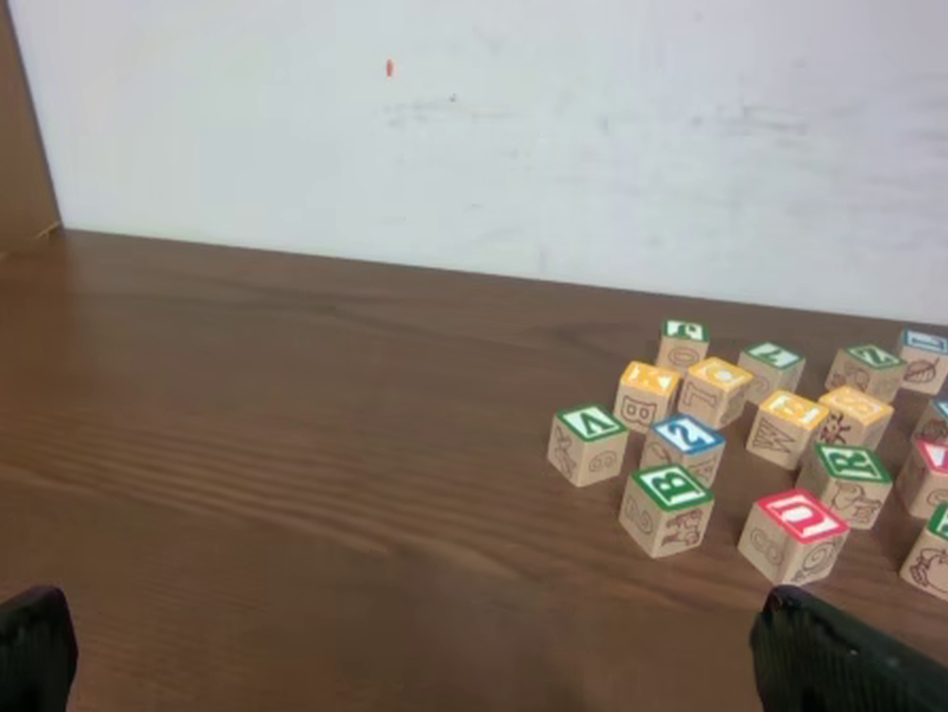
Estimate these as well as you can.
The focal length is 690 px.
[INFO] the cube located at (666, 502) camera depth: 318 millimetres.
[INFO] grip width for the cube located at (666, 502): 46 millimetres.
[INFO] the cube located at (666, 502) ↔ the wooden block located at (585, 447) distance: 53 millimetres.
